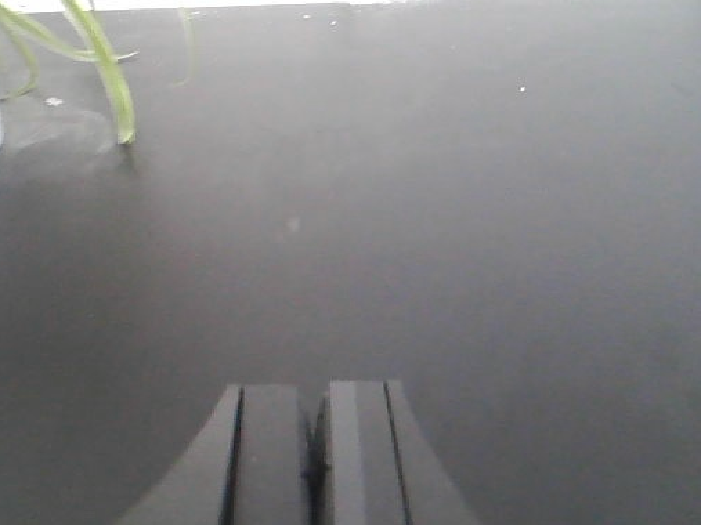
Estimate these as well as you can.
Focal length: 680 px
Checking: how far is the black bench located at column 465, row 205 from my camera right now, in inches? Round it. The camera is 17 inches from the black bench located at column 465, row 205.
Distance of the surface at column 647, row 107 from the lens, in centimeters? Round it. It's about 54 centimeters away.
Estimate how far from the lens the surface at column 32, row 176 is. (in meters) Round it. Depth: 0.46 meters.
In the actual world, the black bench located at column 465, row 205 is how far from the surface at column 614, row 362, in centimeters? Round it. About 15 centimeters, straight-line.
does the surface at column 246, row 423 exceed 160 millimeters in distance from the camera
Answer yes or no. no
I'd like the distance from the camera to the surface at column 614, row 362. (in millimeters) Close to 318 millimeters.
